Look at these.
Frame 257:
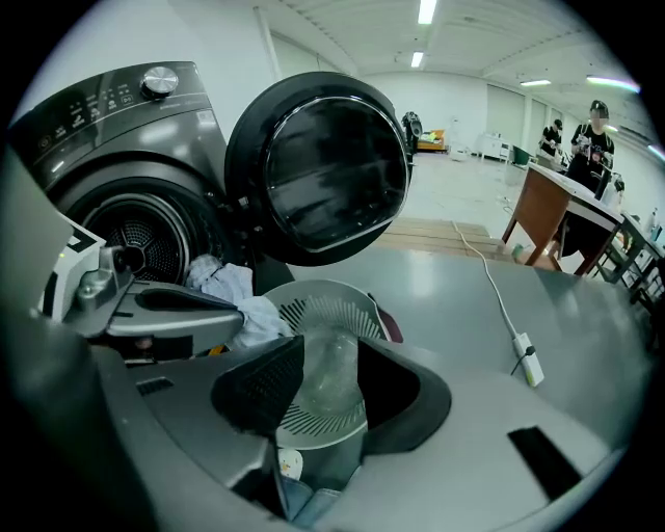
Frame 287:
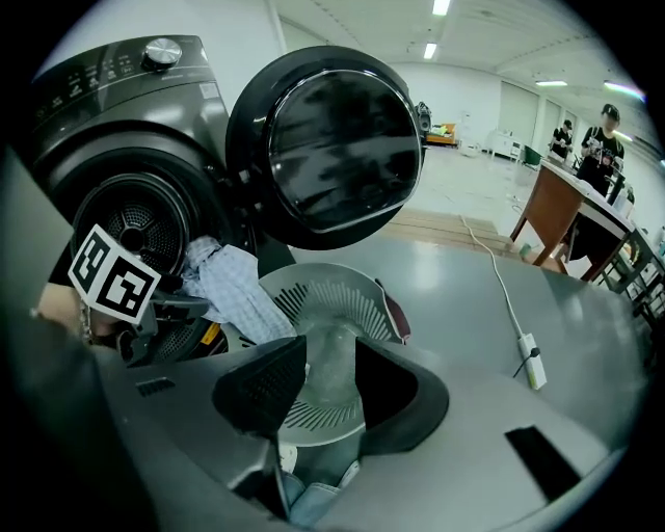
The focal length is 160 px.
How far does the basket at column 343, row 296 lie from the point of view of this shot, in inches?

~15.8 inches

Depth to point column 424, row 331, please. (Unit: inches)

~16.9 inches

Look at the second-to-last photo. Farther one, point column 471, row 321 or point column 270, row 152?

Point column 471, row 321

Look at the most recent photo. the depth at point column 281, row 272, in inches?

~13.7 inches

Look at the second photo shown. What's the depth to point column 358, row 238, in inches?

~18.2 inches

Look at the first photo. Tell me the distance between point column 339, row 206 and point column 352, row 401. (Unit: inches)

~21.3 inches

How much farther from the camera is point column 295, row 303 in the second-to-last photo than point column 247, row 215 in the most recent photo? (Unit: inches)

4.8 inches

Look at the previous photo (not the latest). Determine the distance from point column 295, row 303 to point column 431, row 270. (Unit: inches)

~23.5 inches

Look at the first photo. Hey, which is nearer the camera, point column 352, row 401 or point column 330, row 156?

Point column 330, row 156

